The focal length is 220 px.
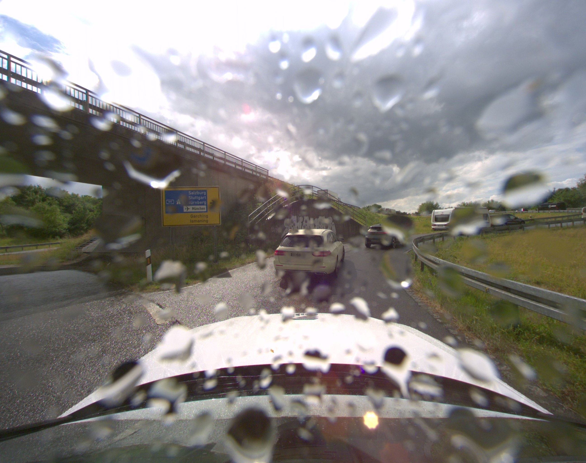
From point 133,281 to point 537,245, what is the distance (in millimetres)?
20125

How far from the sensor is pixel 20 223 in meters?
40.2

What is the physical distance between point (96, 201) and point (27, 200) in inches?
534

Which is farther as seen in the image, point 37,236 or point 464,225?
point 37,236

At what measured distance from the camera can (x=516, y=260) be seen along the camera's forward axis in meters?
8.42

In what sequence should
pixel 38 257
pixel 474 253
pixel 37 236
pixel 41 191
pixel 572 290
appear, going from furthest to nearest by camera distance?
pixel 41 191
pixel 37 236
pixel 38 257
pixel 474 253
pixel 572 290

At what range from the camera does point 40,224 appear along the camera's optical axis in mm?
38792

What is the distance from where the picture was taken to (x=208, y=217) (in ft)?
33.4

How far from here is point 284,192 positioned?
60.4 feet

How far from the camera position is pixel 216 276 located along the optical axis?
7.21 metres

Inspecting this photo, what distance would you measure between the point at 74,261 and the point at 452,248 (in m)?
25.4

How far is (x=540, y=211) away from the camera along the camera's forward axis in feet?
200

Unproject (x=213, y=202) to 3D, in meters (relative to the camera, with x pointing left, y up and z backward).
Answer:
(3.91, 1.26, -10.20)

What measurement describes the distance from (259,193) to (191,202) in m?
9.80

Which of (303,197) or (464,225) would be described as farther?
(464,225)

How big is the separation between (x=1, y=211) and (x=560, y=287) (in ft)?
211

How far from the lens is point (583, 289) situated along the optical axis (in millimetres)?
4896

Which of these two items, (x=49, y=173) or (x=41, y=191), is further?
(x=41, y=191)

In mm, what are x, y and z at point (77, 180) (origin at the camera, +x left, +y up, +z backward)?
(15948, 3539, -15927)

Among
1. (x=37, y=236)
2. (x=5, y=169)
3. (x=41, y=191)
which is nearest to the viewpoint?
(x=5, y=169)

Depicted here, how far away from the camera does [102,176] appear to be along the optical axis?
1483cm

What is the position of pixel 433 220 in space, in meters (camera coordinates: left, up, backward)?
(-14.09, 0.99, -22.58)

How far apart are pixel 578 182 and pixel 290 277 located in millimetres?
94730
